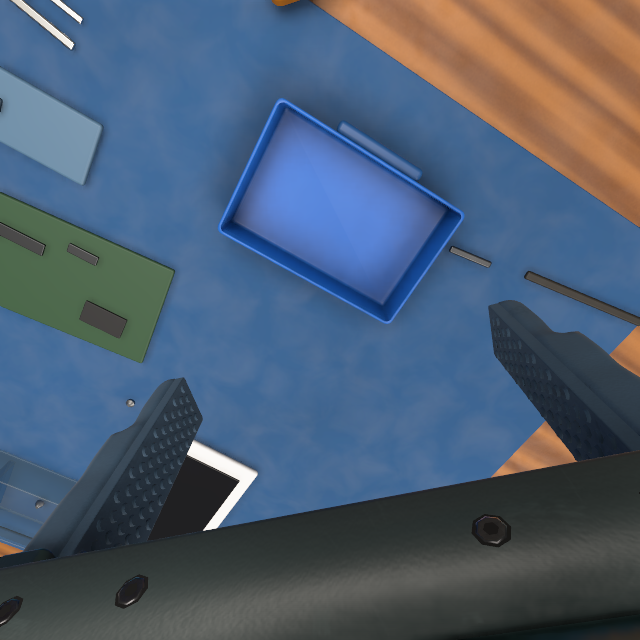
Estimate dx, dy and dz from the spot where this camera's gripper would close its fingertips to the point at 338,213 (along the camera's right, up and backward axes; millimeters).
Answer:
(12, 118, -242)

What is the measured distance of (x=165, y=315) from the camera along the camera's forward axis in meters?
0.44

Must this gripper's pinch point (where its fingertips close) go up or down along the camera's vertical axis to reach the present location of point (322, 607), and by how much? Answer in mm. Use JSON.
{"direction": "down", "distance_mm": 18}

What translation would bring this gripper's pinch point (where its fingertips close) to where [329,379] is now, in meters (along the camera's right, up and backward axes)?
(0.005, -0.050, -0.317)

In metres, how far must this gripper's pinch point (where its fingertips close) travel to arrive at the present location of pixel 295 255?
0.27

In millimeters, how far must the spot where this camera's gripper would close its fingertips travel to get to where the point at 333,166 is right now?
275

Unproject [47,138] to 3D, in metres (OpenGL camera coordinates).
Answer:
(-0.244, 0.162, -0.371)

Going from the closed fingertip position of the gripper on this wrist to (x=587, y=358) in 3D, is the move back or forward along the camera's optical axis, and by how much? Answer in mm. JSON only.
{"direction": "back", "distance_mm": 52}

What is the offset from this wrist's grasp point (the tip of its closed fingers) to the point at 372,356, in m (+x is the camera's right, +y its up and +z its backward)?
(0.052, -0.023, -0.304)

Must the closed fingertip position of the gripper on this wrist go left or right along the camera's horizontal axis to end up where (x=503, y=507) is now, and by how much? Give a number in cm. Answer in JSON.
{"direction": "right", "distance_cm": 1.9}

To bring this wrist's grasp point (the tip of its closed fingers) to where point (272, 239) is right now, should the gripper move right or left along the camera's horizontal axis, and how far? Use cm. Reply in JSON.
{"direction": "left", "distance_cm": 5.2}

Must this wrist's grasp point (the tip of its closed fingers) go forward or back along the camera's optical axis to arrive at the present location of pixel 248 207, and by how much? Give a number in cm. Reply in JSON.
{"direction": "forward", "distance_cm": 24.2}

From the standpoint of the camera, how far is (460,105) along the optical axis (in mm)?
359

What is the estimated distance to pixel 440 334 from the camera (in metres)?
0.44

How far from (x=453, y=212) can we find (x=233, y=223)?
0.20 metres

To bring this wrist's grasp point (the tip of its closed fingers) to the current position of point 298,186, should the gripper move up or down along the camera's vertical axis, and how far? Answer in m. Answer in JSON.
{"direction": "up", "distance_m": 0.140}

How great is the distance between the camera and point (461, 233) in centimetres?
40.2

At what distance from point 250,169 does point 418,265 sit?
0.17 metres

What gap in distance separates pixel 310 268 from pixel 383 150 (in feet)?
0.42

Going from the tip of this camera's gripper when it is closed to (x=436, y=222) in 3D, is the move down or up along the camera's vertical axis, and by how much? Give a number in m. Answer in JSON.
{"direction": "up", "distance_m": 0.109}
